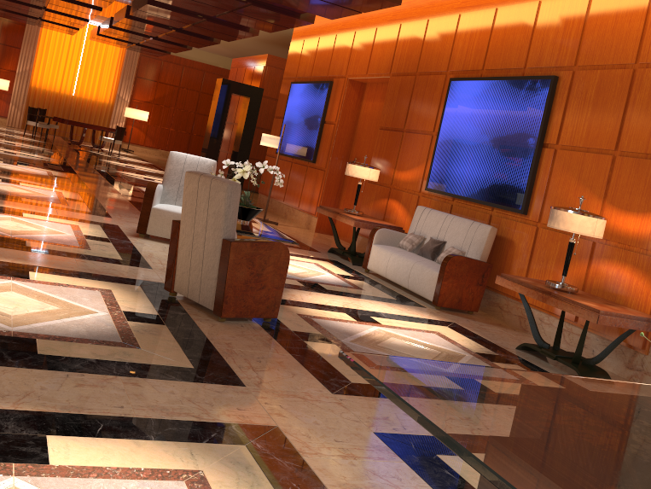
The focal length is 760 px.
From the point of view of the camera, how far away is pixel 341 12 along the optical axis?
404 inches

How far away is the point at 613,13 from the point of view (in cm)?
703

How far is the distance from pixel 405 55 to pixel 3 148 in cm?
934

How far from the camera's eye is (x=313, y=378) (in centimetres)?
443

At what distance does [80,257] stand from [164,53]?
56.1ft

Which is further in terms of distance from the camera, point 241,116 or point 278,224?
point 241,116

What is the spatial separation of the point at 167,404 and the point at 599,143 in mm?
5036

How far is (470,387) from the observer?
2.03 metres

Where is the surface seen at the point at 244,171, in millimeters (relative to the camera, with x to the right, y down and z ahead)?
(-759, -680, 7044)

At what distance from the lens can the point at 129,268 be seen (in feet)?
20.9

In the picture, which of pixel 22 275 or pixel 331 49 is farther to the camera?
pixel 331 49

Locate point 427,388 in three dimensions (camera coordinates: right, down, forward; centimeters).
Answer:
(26, 36, 192)

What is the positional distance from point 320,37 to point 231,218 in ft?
30.8

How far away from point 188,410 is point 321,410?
2.39 ft

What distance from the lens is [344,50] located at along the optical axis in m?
12.7

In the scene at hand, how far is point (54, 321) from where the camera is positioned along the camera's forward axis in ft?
14.4

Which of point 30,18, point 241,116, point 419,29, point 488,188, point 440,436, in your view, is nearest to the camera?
point 440,436

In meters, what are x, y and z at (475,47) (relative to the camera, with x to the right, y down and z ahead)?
(1.83, -2.40, 9.06)

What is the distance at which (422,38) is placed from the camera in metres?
10.3

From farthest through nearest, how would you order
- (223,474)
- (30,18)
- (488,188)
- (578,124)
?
(30,18)
(488,188)
(578,124)
(223,474)

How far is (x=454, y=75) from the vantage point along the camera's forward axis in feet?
30.9

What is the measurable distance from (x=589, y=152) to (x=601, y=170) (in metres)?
0.29

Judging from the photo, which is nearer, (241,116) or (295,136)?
(295,136)
